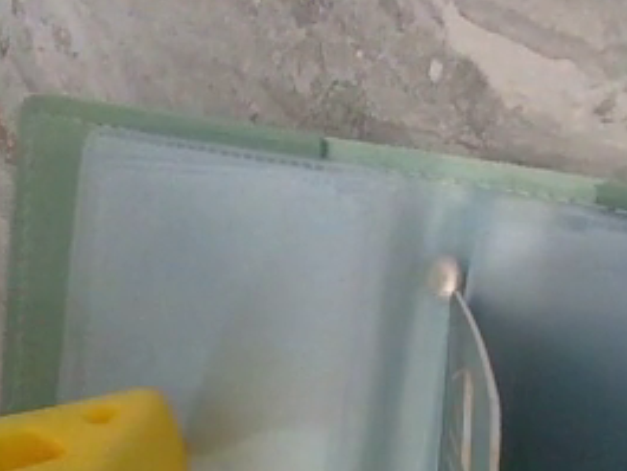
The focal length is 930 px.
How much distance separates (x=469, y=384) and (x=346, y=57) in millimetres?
56

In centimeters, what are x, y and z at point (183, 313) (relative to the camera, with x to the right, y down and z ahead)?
(-2.1, 1.3, 15.6)

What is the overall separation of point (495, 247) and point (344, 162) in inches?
1.33

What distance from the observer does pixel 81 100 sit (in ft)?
0.64

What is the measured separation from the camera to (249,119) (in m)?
0.16

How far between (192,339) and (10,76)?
0.09 metres

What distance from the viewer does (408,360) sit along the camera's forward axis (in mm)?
125

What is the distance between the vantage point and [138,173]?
170 millimetres

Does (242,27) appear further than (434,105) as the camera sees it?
Yes

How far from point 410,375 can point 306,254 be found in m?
0.03

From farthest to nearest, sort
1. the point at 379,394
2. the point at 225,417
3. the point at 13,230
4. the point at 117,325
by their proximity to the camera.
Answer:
the point at 13,230, the point at 117,325, the point at 225,417, the point at 379,394

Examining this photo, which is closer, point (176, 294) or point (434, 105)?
point (434, 105)

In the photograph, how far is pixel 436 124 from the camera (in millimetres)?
130

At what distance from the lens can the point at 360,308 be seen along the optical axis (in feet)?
0.43

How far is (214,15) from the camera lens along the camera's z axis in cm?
16.6

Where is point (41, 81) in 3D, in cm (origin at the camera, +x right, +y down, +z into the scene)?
(-5.4, -3.0, 20.6)

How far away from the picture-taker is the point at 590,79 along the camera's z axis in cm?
11.3

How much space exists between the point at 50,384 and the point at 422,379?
0.327 ft

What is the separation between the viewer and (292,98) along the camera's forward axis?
0.495 feet

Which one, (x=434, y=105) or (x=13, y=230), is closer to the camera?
(x=434, y=105)

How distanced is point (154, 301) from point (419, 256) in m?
0.06

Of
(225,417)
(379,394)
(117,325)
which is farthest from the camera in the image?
(117,325)

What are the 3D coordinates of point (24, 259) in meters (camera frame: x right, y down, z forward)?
(-0.060, 0.006, 0.209)
